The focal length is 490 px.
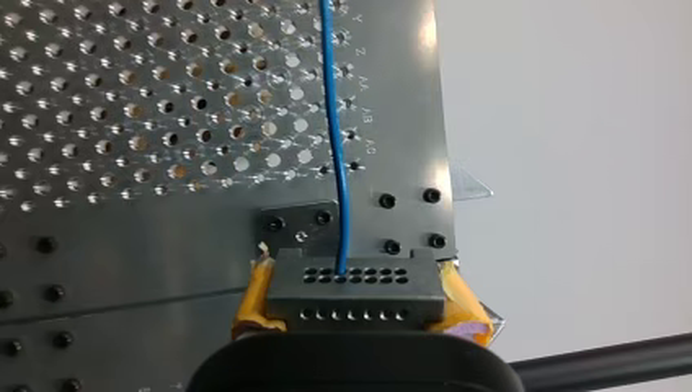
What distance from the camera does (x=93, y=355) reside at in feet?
1.015

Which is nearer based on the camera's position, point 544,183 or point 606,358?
point 544,183

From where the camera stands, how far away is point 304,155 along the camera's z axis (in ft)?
1.022

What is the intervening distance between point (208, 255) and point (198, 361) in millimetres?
69

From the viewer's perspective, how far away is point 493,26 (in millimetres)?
326

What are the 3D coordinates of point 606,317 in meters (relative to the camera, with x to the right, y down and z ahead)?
(0.190, 0.079, 0.363)

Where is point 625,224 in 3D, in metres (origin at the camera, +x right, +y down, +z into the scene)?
(0.198, 0.010, 0.352)

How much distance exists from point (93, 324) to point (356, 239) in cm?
17.2

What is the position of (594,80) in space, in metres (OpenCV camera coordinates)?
(0.169, -0.088, 0.338)

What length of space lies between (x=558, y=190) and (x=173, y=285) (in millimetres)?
267

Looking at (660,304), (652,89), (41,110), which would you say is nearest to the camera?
(41,110)

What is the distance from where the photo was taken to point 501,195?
0.341m

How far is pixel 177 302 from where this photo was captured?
311mm

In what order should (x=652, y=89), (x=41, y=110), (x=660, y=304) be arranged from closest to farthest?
(x=41, y=110), (x=652, y=89), (x=660, y=304)

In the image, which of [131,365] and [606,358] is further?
[606,358]

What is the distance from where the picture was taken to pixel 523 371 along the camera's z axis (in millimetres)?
365

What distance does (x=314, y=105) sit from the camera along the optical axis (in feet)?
1.021

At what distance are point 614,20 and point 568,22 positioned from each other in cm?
3.4

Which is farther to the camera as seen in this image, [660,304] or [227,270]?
[660,304]

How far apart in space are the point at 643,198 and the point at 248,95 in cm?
28.3

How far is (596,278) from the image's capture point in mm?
356

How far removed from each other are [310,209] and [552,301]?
189 mm

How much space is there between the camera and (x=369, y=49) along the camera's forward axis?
0.310 m
